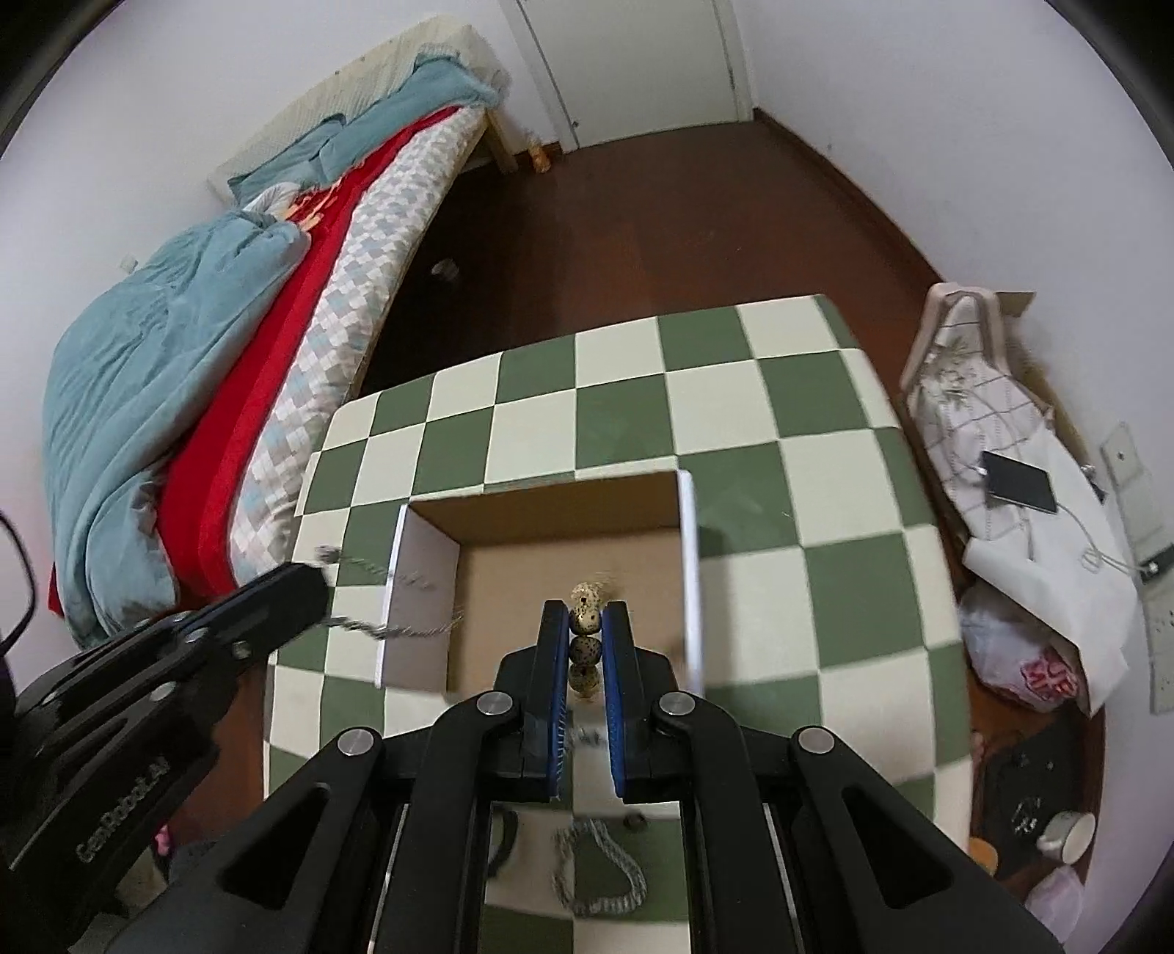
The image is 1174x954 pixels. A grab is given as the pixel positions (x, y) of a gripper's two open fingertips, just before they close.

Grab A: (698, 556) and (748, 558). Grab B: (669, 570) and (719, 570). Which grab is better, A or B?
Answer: B

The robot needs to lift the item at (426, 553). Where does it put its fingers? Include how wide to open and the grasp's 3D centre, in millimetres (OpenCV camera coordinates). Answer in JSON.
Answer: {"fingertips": [[525, 550], [610, 465]], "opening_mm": 73, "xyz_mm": [-10, 5, 274]}

